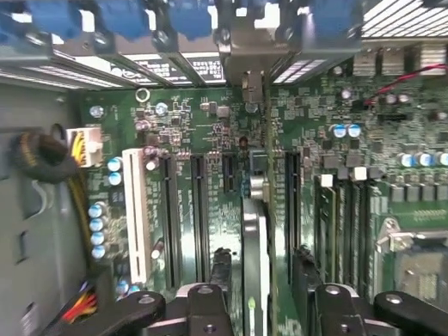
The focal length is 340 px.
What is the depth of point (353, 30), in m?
0.11
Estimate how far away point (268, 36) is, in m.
0.11
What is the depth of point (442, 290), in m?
0.24
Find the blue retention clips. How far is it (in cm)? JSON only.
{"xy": [189, 16], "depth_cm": 9.9}
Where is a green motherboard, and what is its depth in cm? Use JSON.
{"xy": [186, 162], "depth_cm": 22.3}
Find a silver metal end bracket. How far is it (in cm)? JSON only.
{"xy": [248, 55], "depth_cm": 11.7}
